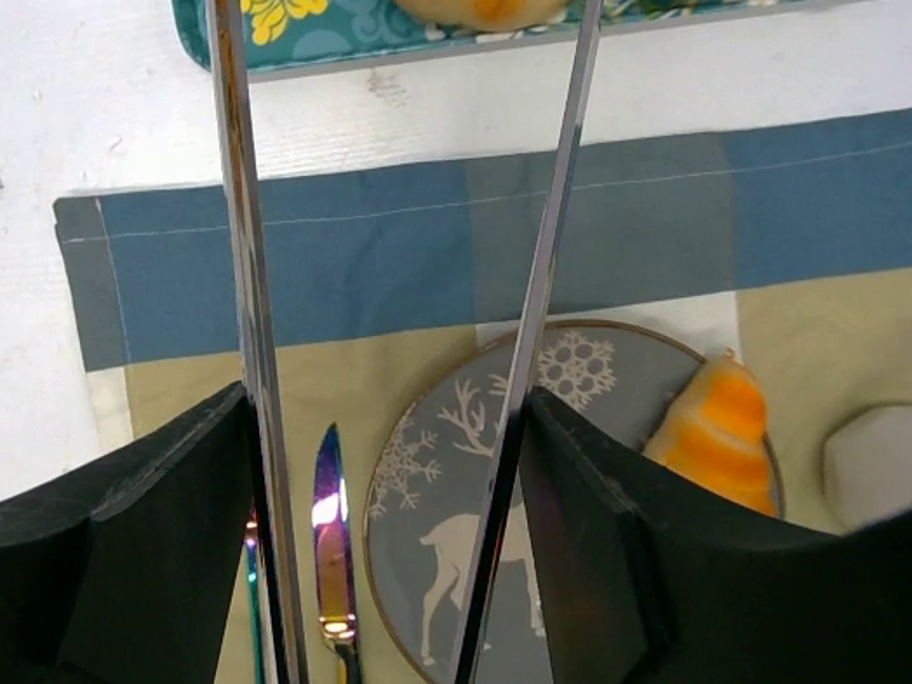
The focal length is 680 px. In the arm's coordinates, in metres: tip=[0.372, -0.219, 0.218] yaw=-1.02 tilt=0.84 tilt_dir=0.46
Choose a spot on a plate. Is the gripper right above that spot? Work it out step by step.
Plate: at (618, 373)
Where the gripper would land: (368, 333)
Gap right in the image: about 0.124 m
Gap up in the image: about -0.020 m
Image right, in the arm's axes = (cos(yaw), sin(yaw)) = (cos(-1.02), sin(-1.02)) = (0.523, -0.852)
Image up, in the arm's axes = (-sin(yaw), cos(yaw)) = (0.852, 0.523)
Move = gap right * image right + gap up * image up = 0.124 * (0.523, -0.852) + (-0.020) * (0.852, 0.523) = (0.048, -0.116) m
Target = tip + move = (0.372, -0.219) + (0.048, -0.116) = (0.420, -0.335) m
Length of the move = sqrt(0.048^2 + (-0.116)^2) = 0.126 m
Lined up (within 0.02 m)? 0.126 >= 0.02, so no
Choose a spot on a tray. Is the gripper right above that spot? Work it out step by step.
Tray: at (343, 21)
Where the gripper would land: (368, 333)
Gap right in the image: about -0.011 m
Gap up in the image: about 0.150 m
Image right, in the arm's axes = (cos(yaw), sin(yaw)) = (cos(-1.02), sin(-1.02)) = (0.523, -0.852)
Image up, in the arm's axes = (-sin(yaw), cos(yaw)) = (0.852, 0.523)
Move = gap right * image right + gap up * image up = -0.011 * (0.523, -0.852) + 0.150 * (0.852, 0.523) = (0.122, 0.088) m
Target = tip + move = (0.372, -0.219) + (0.122, 0.088) = (0.494, -0.131) m
Length of the move = sqrt(0.122^2 + 0.088^2) = 0.150 m
Lined up (within 0.02 m)? 0.150 >= 0.02, so no
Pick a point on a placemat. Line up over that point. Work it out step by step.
Placemat: at (811, 248)
Where the gripper would land: (368, 333)
Gap right in the image: about 0.227 m
Gap up in the image: about 0.043 m
Image right, in the arm's axes = (cos(yaw), sin(yaw)) = (cos(-1.02), sin(-1.02)) = (0.523, -0.852)
Image up, in the arm's axes = (-sin(yaw), cos(yaw)) = (0.852, 0.523)
Move = gap right * image right + gap up * image up = 0.227 * (0.523, -0.852) + 0.043 * (0.852, 0.523) = (0.155, -0.171) m
Target = tip + move = (0.372, -0.219) + (0.155, -0.171) = (0.527, -0.390) m
Length of the move = sqrt(0.155^2 + (-0.171)^2) = 0.231 m
Lined up to begin with (within 0.02 m)? 0.231 >= 0.02, so no
